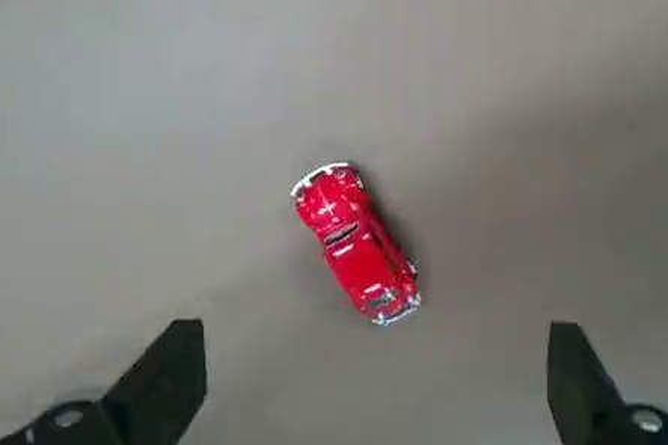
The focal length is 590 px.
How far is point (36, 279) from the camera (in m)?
0.420
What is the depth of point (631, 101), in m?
0.394
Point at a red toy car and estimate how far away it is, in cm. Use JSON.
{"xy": [373, 269], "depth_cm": 38.2}
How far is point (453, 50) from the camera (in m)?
0.391
